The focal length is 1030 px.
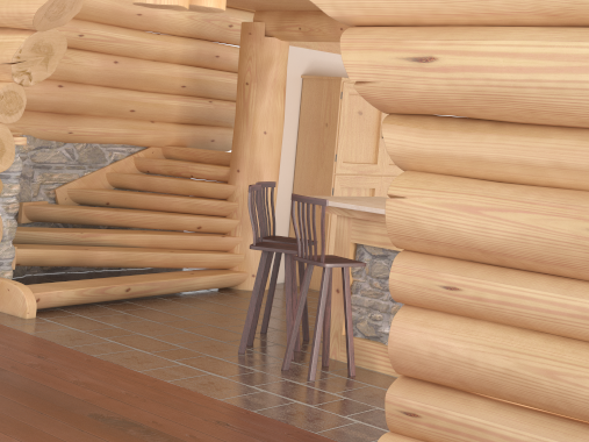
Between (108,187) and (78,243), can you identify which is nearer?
(78,243)

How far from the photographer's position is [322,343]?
888cm

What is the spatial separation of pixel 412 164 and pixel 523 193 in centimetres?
77

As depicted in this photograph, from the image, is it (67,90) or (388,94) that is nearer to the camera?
(388,94)

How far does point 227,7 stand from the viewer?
12.5 m

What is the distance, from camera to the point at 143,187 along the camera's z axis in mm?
11466

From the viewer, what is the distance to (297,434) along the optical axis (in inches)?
247

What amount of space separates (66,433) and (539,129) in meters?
3.10

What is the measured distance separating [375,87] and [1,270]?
464 cm

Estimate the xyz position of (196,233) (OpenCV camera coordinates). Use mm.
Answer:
(-1060, 128, 11238)

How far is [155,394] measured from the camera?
22.4 feet

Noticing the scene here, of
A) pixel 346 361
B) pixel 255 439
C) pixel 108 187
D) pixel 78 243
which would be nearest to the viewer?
pixel 255 439

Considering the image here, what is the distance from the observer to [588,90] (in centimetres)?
503

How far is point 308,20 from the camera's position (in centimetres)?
1062

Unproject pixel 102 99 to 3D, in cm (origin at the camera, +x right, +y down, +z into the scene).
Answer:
(-209, -132, 1115)

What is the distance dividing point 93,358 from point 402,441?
2732 mm

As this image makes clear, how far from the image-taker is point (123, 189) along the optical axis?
11578 millimetres

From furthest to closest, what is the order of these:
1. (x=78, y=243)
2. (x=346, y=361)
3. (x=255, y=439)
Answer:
1. (x=78, y=243)
2. (x=346, y=361)
3. (x=255, y=439)

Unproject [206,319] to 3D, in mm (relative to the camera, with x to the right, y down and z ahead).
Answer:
(-804, 887, 9480)

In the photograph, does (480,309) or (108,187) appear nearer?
(480,309)

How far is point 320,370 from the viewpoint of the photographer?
7919mm

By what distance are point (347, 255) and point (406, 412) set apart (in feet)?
8.27

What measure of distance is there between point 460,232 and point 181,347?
11.1 ft
